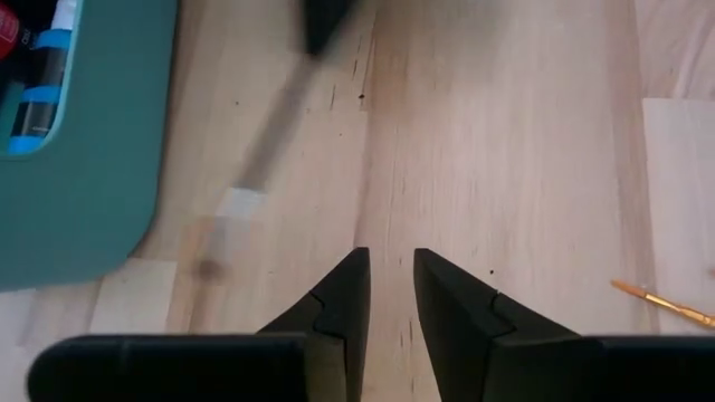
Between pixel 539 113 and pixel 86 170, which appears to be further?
pixel 539 113

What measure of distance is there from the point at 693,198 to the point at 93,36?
10.75 inches

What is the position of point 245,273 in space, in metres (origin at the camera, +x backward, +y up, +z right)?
(-0.184, -0.035, -0.059)

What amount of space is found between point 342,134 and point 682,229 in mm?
168

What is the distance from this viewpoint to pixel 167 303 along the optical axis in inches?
7.31

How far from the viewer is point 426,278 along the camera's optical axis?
0.09 m

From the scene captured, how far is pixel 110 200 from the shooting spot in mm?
159

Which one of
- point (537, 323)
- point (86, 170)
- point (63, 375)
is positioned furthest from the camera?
point (86, 170)

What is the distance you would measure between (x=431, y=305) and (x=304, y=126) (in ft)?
0.46

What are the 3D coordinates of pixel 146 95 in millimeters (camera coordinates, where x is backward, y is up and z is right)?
(-186, 56, -111)

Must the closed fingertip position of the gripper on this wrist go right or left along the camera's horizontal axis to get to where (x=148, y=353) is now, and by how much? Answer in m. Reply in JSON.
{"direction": "left", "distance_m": 0.031}

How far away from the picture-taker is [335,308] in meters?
0.07

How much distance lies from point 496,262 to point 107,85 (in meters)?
0.19

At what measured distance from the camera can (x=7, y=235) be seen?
118 mm

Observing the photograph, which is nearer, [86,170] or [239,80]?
[86,170]

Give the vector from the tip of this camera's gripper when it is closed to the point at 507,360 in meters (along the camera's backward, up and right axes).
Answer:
(0.058, -0.003, 0.011)

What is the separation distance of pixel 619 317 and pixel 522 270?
45 mm

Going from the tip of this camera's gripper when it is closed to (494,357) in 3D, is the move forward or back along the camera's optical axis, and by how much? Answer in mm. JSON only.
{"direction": "back", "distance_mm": 54}

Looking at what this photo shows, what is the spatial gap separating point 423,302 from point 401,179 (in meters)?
0.10

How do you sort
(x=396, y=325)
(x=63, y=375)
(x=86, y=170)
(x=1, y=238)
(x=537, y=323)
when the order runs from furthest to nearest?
(x=396, y=325) → (x=86, y=170) → (x=1, y=238) → (x=537, y=323) → (x=63, y=375)

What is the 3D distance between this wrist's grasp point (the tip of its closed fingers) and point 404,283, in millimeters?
68

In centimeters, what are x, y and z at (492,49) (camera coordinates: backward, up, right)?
(-19.7, 8.5, 7.2)

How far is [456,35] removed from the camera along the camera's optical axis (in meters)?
0.20

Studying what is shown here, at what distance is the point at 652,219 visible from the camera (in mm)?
167

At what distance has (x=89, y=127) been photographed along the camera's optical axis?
0.14 metres

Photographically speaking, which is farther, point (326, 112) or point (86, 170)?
point (326, 112)

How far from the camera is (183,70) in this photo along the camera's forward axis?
21.7 centimetres
